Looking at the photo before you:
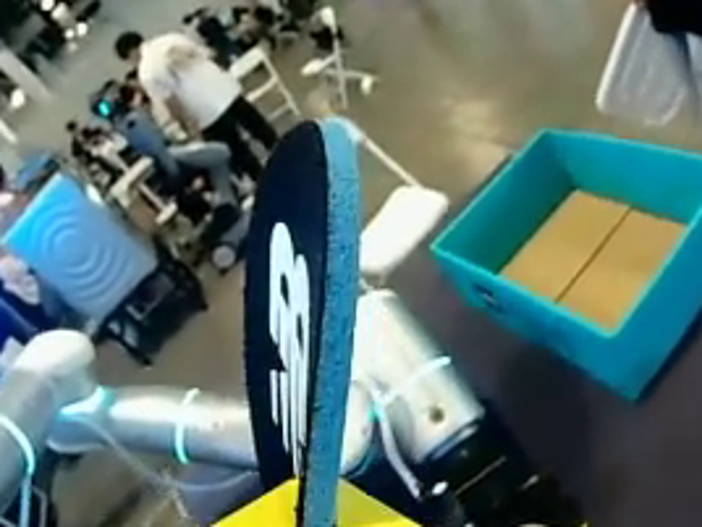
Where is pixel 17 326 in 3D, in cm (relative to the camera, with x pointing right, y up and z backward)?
(-294.3, -54.2, -421.6)

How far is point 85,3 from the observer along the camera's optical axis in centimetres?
599.5

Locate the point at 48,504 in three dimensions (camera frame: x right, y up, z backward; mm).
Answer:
(-1869, -1498, -2822)

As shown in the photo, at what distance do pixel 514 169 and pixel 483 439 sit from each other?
1.598 ft

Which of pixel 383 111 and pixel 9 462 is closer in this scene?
pixel 9 462

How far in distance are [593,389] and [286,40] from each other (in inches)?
253.39

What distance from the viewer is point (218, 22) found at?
20.305 ft

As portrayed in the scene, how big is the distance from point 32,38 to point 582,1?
6.307m

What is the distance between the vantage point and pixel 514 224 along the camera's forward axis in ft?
2.962

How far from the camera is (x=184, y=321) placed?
3598mm

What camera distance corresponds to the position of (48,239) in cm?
294.1

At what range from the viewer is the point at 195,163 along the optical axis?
3466 mm

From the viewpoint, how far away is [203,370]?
2.971 m

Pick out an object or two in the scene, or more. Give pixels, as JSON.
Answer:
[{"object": "insole", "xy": [307, 318]}]

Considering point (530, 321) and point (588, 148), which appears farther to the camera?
point (588, 148)

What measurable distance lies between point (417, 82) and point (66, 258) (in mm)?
2757

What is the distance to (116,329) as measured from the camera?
11.297 feet

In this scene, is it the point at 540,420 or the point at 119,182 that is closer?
the point at 540,420
